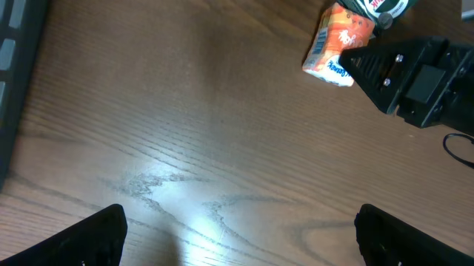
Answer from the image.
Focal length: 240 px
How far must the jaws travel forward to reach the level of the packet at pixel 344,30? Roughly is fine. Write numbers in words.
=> Eight inches.
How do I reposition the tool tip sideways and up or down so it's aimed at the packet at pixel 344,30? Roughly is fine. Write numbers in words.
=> Right four inches, up two inches.
